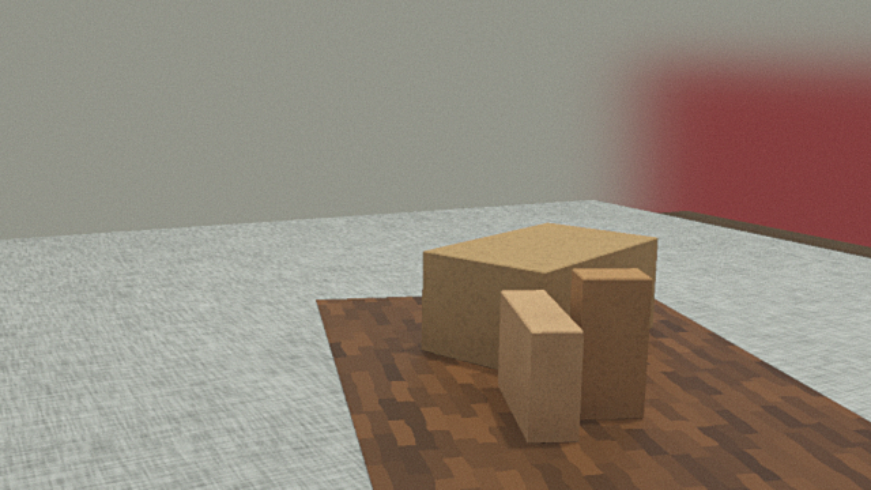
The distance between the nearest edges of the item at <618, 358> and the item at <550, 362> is 6 mm.
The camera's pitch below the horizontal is 11 degrees.
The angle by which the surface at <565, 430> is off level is 90 degrees.
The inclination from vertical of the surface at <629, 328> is 0 degrees.
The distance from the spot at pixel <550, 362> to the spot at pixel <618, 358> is 53 mm.
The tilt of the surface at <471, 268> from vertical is 0 degrees.
